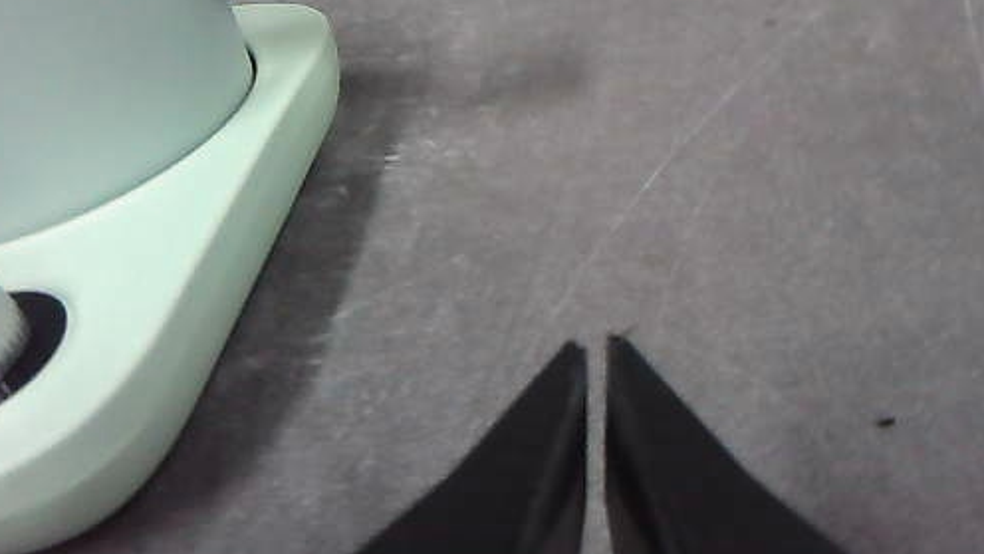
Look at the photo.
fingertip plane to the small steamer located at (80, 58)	15.7 cm.
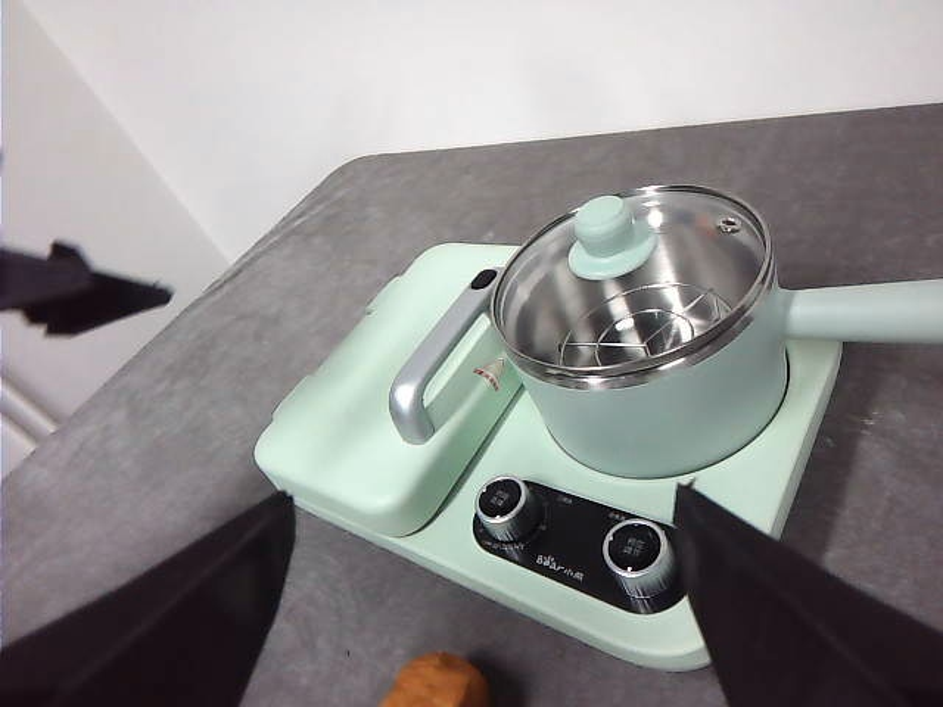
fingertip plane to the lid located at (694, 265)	26.9 cm.
